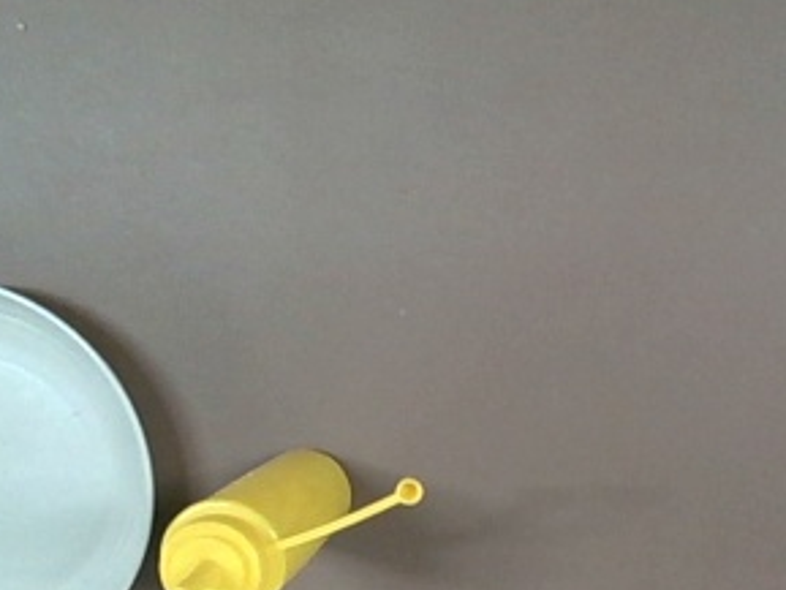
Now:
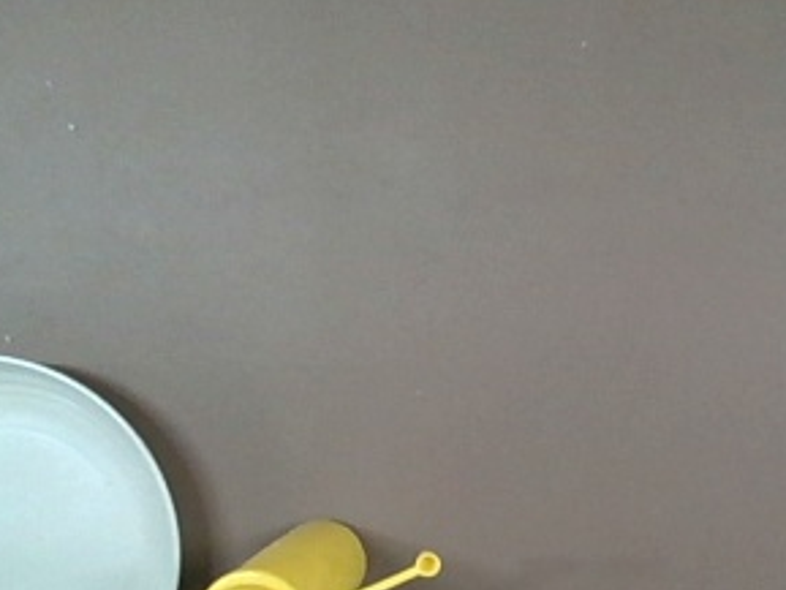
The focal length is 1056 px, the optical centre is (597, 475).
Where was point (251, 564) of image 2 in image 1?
[221, 494]
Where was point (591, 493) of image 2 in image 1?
[588, 418]
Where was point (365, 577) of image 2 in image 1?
[347, 508]
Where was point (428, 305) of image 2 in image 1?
[410, 217]
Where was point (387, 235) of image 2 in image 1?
[365, 140]
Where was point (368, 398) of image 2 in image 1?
[348, 318]
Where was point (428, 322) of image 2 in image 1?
[411, 235]
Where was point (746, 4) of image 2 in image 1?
out of view
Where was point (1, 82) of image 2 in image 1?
out of view
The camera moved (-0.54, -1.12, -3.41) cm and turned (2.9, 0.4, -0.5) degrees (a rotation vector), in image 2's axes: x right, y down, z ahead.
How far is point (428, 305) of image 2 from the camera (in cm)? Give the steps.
Match in image 1: (410, 217)
Lens distortion: small
Without the rotation = (410, 217) rotated by (-2.9, -0.4, 0.5) degrees = (406, 271)
Disparity in y = 271 - 305 = -34 px
Pixels from centre = 271 - 475 = -204 px
Depth = (focal length × move down - pixels from centre × move ahead) / disparity = (1056 × (-1.12) - (-204) × (-3.41)) / (-34) = (-1182.72 - 695.64) / (-34) = -1878.36 / (-34) = 55.2 cm
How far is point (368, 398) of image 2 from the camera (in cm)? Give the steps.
Match in image 1: (348, 318)
Lens distortion: small
Without the rotation = (348, 318) rotated by (-2.9, -0.4, 0.5) degrees = (343, 370)
Disparity in y = 370 - 398 = -28 px
Pixels from centre = 370 - 475 = -105 px
Depth = (focal length × move down - pixels from centre × move ahead) / disparity = (1056 × (-1.12) - (-105) × (-3.41)) / (-28) = (-1182.72 - 358.05) / (-28) = -1540.77 / (-28) = 55.0 cm
